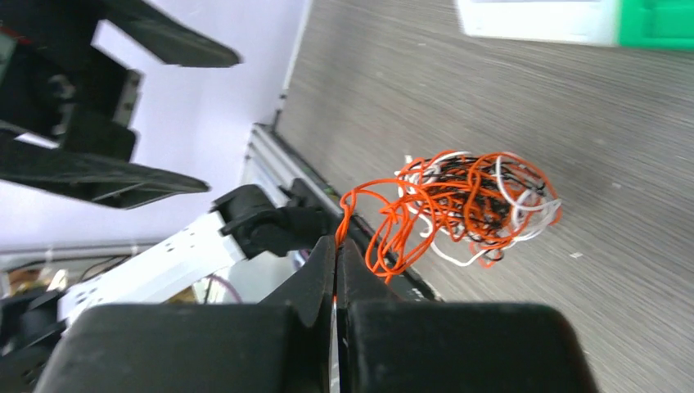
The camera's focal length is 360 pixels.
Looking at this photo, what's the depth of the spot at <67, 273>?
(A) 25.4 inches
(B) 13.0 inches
A
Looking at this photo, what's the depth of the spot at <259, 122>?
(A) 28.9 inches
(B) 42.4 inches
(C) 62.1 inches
A
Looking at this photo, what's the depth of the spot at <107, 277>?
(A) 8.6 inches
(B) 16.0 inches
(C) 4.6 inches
B
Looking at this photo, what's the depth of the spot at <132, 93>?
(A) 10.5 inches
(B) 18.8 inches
A
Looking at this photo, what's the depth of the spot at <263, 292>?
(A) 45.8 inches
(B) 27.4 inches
B
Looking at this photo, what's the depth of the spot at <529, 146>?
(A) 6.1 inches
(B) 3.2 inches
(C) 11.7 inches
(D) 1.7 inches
C
